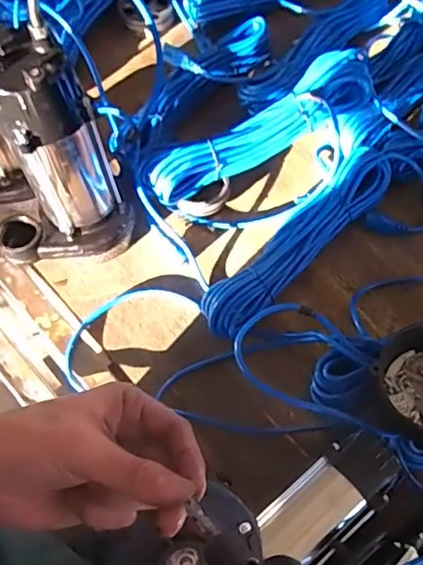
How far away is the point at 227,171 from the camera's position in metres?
0.789

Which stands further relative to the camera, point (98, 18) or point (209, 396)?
point (98, 18)

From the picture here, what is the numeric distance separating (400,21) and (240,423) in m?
0.754

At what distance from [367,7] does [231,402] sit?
72.2 centimetres

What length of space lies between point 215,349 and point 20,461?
0.427 m

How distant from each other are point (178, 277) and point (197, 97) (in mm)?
296

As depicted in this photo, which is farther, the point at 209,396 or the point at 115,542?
the point at 209,396

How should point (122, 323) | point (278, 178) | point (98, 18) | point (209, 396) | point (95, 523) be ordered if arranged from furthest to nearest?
point (98, 18) > point (278, 178) > point (122, 323) > point (209, 396) > point (95, 523)

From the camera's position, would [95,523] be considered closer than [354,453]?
Yes

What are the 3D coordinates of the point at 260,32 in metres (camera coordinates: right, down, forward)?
(0.087, -0.383, 0.937)

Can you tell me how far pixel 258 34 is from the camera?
0.938 m

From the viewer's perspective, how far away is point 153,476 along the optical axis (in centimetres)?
27.4

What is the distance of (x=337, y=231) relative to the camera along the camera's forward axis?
759 millimetres

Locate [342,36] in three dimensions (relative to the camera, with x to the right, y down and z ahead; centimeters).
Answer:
(22.6, -39.6, 95.9)

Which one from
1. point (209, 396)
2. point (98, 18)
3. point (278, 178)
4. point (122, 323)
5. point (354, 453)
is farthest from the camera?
point (98, 18)

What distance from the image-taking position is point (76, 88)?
1.997ft

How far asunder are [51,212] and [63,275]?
0.099m

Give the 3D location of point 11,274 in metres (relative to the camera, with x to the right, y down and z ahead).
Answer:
(-0.265, 0.001, 0.777)

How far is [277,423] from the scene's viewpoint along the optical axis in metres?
0.630

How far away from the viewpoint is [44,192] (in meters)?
0.669

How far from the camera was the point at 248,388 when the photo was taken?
2.154 ft

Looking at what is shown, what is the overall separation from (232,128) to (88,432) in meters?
0.577

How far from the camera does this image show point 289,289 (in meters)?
0.714
